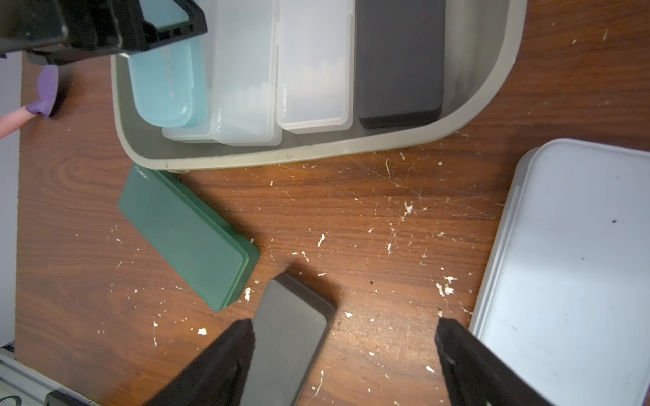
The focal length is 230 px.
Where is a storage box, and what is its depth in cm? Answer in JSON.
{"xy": [468, 37], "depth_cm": 18.9}
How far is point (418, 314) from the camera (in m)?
0.20
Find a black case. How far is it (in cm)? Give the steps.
Location: (400, 27)
Endpoints: (356, 63), (443, 64)
Size in the image = √((443 - 356)² + (64 - 63)²) = 87 px
Actual size ≈ 6.4 cm
Distance from the camera = focal length · actual size / size in the image = 230 · 6.4 / 87 = 16.9 cm
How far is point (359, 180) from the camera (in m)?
0.22
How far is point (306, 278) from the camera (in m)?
0.23
